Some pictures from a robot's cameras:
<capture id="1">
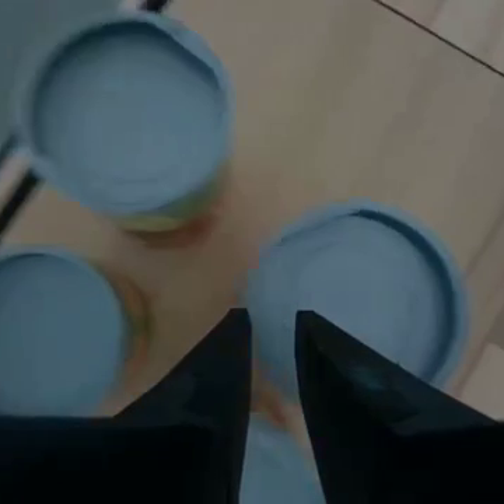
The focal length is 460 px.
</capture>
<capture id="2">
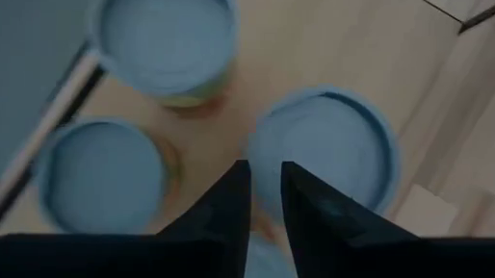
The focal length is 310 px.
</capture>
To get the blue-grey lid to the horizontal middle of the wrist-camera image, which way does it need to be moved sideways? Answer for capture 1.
Right.
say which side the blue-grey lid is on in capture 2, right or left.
Left.
